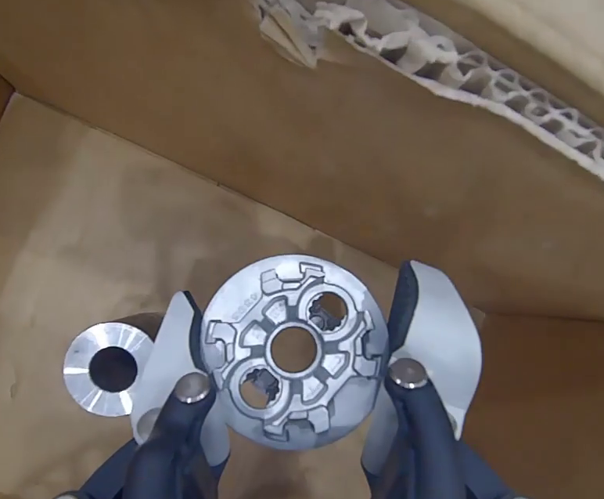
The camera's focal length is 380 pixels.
[request] distance camera the spot at <542, 224>
Report lengths in cm.
[reply] 9.8 cm.
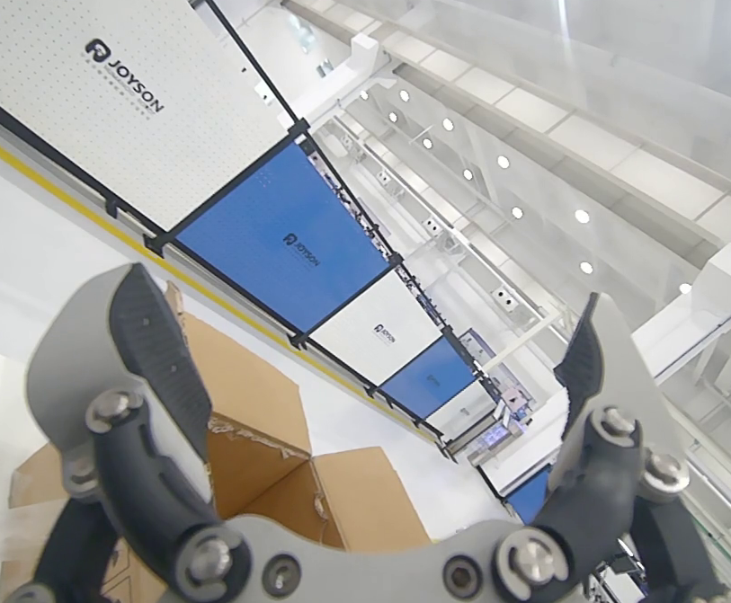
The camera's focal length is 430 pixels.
[request] distance camera the box near <256, 465>
Report lengths in cm.
[reply] 57.7 cm.
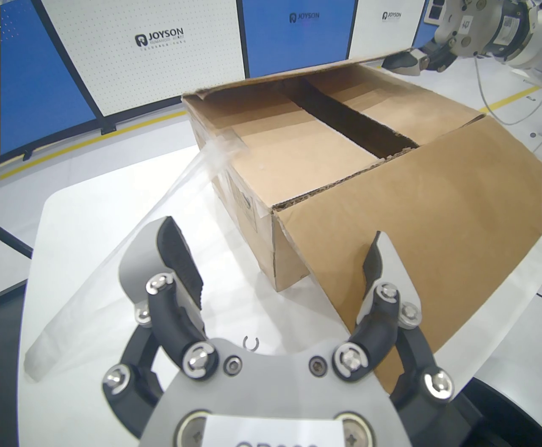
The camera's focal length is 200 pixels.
[request] distance camera the spot at <388, 28>
Report lengths in cm.
[reply] 266.4 cm.
